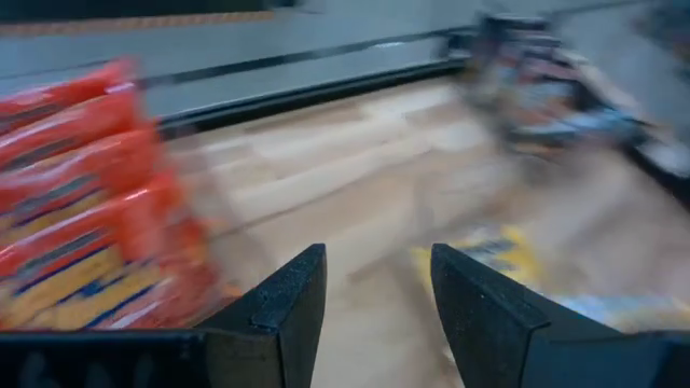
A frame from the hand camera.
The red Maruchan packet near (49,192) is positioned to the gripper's left.
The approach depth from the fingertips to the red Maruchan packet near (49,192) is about 11.9 cm.
